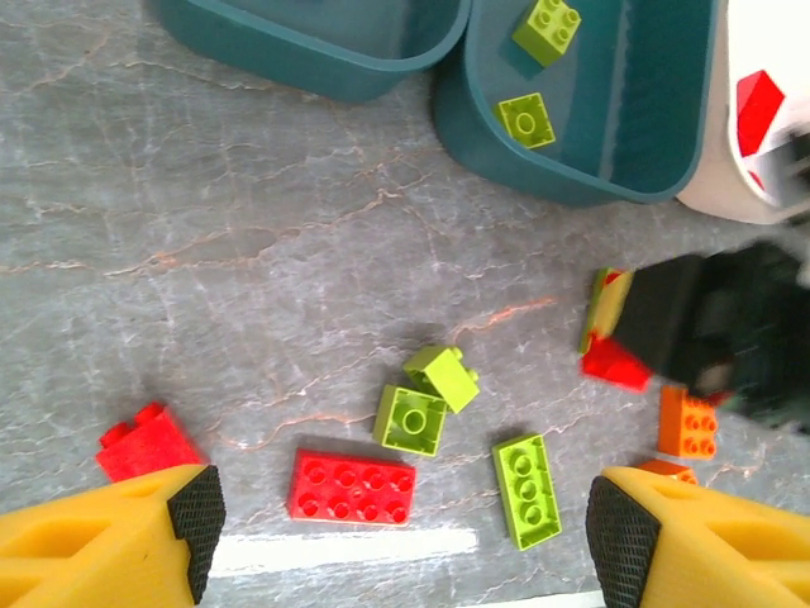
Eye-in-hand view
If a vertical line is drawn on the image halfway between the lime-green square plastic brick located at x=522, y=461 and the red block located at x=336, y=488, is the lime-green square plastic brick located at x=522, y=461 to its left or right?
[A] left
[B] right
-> B
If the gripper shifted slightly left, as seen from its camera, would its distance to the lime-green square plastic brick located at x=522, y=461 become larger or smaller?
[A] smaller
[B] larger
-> B
